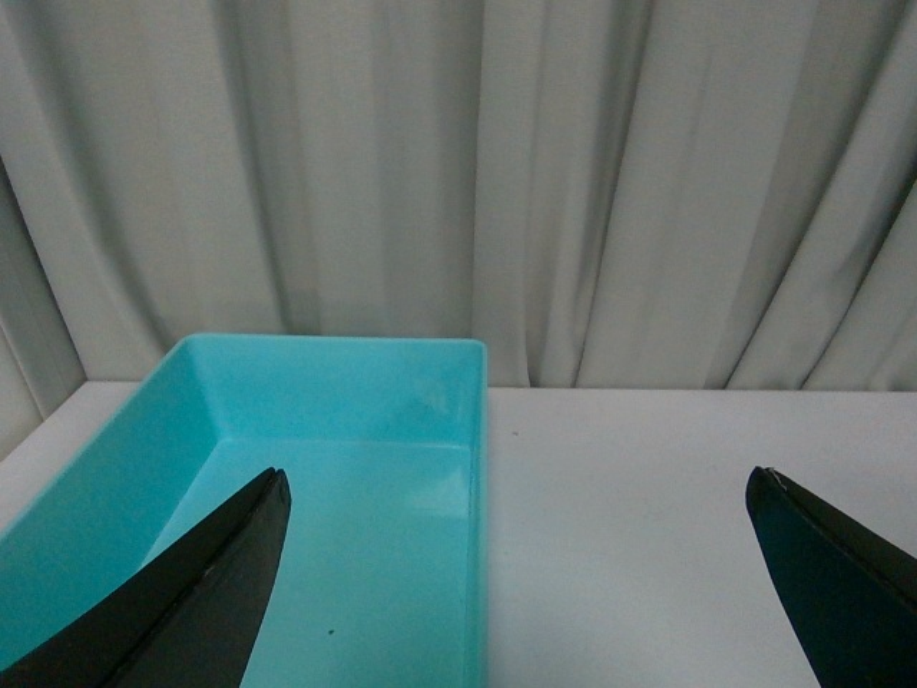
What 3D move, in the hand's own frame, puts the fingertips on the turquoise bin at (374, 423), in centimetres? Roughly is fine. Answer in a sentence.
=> The hand-frame displacement from the fingertips to the turquoise bin at (374, 423) is 8cm left, 22cm down and 31cm forward.
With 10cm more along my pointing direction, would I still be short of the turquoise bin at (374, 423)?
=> Yes
